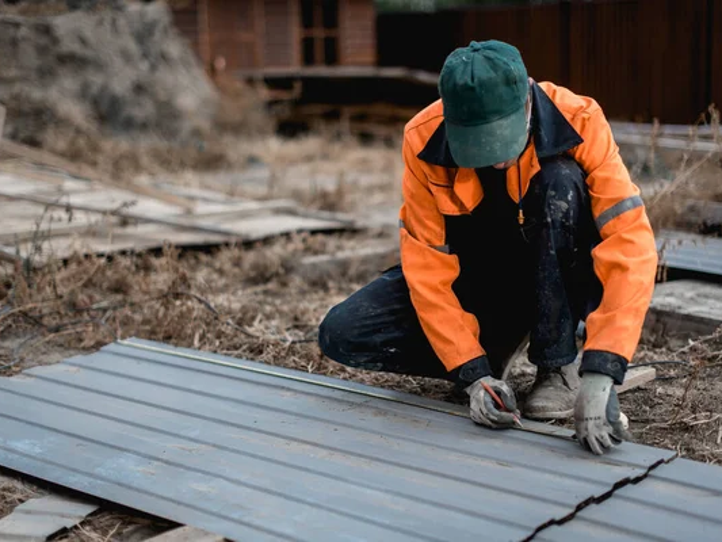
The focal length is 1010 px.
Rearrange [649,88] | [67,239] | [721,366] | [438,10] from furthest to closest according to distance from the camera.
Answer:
[438,10] → [649,88] → [67,239] → [721,366]

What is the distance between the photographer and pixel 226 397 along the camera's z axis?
349cm

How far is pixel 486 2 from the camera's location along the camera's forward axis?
45037 mm

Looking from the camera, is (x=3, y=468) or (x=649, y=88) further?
(x=649, y=88)

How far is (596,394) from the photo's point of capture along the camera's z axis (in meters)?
2.81

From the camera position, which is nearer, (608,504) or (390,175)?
(608,504)

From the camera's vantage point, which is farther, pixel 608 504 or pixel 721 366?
pixel 721 366

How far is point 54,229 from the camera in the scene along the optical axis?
6189 millimetres

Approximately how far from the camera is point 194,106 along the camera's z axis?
13.6 metres

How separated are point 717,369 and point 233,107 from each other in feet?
36.1

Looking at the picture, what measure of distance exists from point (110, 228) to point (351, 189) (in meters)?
3.66

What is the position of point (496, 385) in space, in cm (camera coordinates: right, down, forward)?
(42, 35, 310)

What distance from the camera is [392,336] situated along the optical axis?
3.47 metres

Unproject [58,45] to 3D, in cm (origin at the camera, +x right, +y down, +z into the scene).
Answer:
(-368, -275, 1233)

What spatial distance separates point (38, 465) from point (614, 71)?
7313 mm

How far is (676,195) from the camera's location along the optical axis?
18.8ft

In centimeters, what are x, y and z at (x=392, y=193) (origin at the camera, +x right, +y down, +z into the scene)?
(28, -71, 921)

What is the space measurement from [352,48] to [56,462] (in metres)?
18.4

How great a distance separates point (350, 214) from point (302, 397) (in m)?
4.61

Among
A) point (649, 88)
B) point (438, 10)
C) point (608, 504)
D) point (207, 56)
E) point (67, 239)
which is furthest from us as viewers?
point (207, 56)

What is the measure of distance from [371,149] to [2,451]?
32.1 feet

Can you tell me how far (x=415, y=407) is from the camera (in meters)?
3.34

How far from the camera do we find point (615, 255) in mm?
2922
